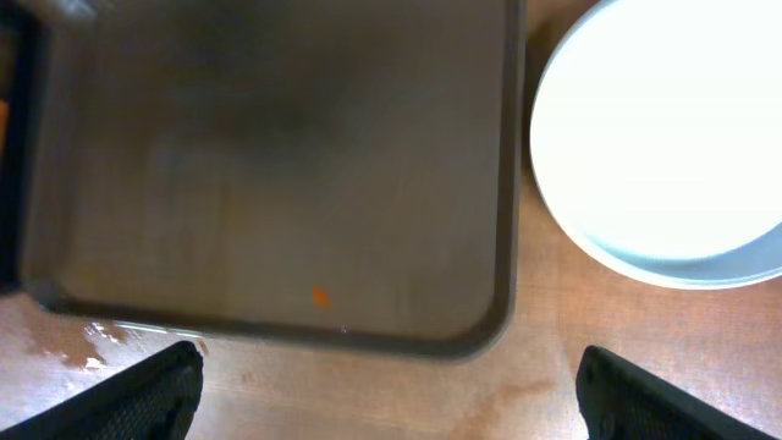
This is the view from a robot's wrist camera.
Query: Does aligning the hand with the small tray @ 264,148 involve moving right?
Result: No
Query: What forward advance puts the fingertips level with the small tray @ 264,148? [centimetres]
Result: 24 cm
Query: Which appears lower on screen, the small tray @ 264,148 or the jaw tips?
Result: The jaw tips
